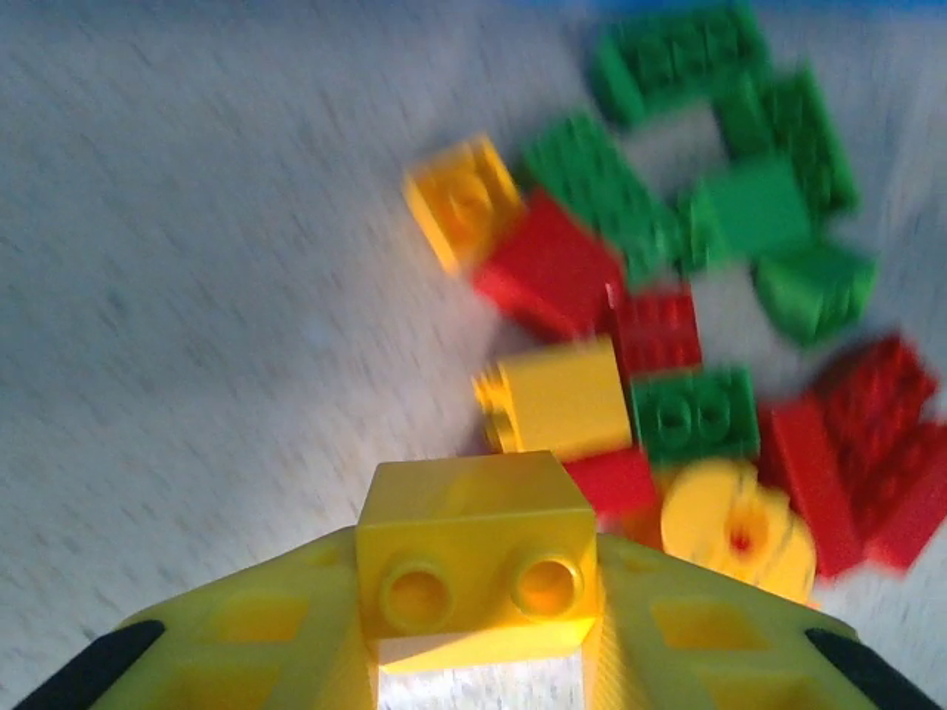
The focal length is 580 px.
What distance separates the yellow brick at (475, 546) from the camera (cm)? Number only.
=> 7.6
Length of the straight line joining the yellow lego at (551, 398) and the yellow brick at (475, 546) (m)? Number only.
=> 0.109
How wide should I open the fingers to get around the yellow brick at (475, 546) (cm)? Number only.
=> 3.1
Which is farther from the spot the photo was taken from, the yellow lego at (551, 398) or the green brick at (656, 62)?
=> green brick
